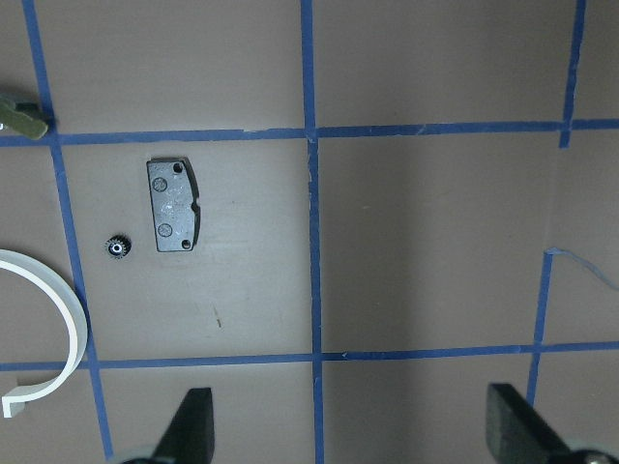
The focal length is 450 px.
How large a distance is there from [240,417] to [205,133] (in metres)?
0.32

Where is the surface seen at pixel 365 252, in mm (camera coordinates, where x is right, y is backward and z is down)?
(52, -456, 22)

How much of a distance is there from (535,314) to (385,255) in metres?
0.18

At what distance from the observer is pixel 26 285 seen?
455 millimetres

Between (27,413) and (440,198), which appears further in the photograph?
(27,413)

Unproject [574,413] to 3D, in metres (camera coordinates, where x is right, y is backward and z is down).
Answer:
(0.304, -0.520, 0.213)

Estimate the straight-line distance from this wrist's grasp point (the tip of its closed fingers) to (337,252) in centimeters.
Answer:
29.7

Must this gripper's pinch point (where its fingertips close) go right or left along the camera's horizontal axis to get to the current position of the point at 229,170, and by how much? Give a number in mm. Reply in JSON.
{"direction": "left", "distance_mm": 92}

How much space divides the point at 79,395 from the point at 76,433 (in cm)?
5.1

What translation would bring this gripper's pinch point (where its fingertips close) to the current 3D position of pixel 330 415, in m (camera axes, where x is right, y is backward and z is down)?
(0.007, -0.349, 0.151)

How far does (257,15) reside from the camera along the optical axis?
1.282 feet

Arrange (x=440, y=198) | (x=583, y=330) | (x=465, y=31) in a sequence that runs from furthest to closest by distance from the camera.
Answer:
(x=583, y=330), (x=440, y=198), (x=465, y=31)

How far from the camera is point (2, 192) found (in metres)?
0.43

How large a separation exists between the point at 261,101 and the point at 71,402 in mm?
390

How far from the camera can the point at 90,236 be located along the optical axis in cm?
44.2

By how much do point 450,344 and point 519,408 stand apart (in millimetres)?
382

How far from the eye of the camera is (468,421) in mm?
519

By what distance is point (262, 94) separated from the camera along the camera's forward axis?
409mm

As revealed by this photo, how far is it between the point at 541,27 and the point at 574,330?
316 millimetres

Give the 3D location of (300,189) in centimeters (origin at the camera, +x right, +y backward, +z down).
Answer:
(-1.3, -43.6, -4.0)

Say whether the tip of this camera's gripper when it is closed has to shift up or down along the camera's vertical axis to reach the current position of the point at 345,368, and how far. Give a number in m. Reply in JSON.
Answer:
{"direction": "down", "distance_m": 0.093}

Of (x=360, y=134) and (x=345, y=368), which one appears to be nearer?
(x=360, y=134)

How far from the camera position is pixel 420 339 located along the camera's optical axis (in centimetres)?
48.6

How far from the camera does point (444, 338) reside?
19.15 inches

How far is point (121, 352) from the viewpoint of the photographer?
480 millimetres

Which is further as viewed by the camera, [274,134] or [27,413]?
[27,413]

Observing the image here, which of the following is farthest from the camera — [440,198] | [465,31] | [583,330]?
[583,330]
